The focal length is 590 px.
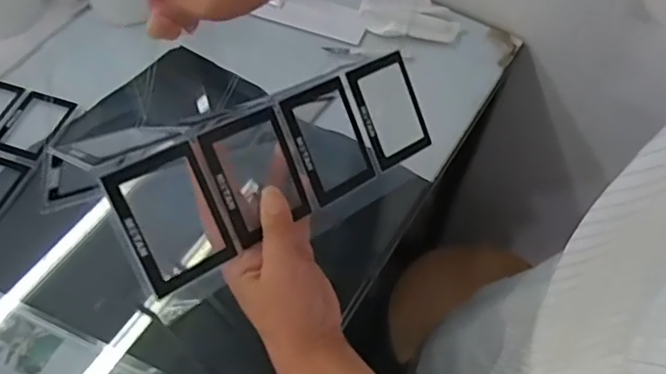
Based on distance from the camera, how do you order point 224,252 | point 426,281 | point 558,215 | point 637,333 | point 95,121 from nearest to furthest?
point 637,333 → point 224,252 → point 95,121 → point 426,281 → point 558,215

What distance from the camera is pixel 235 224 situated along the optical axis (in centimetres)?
40.9

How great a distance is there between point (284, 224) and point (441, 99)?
35.0 centimetres

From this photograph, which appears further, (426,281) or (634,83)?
(426,281)

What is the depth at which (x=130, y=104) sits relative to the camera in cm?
70.7

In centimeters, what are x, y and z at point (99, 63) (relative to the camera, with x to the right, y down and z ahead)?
(-33.7, -17.8, 84.8)

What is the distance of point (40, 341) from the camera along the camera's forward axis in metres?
0.546

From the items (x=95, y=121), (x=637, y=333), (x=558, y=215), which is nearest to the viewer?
(x=637, y=333)

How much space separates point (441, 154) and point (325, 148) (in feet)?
0.429

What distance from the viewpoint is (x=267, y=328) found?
39.5 cm

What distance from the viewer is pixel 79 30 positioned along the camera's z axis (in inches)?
32.49

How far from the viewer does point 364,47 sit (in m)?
0.745

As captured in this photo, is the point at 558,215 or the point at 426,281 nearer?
the point at 426,281

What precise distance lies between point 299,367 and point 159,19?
0.250m

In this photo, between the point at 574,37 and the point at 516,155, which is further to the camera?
the point at 516,155

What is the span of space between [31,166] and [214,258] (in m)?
0.356

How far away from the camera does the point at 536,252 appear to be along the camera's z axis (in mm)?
1058

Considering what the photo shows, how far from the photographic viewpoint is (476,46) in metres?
0.755

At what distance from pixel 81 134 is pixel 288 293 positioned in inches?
16.08

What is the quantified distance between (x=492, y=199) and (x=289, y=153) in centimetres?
75.7

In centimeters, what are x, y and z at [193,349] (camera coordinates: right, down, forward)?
(-13.2, 15.3, 55.4)

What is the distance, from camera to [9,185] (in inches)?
24.69

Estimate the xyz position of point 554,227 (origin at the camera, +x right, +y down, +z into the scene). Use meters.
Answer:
(0.384, 0.071, 1.023)
